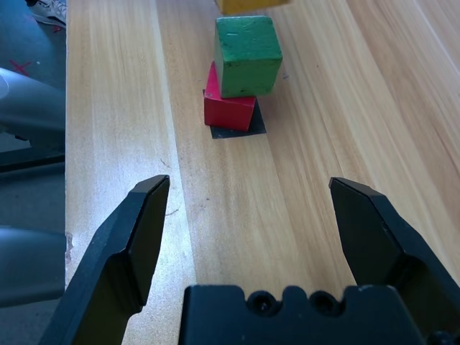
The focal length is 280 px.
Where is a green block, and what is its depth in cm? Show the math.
Position in the image: (248, 55)
Edge pixels: (245, 16), (251, 96)
Apparent size = sqrt((251 - 245)^2 + (96 - 16)^2) = 80 px
True size: about 5.8 cm
Depth = focal length * true size / apparent size = 280 * 5.8 / 80 = 20.3 cm
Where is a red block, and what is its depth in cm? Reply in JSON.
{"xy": [228, 113], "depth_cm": 23.9}
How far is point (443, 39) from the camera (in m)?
0.32
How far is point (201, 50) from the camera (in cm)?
29.3
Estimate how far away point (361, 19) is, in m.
0.33
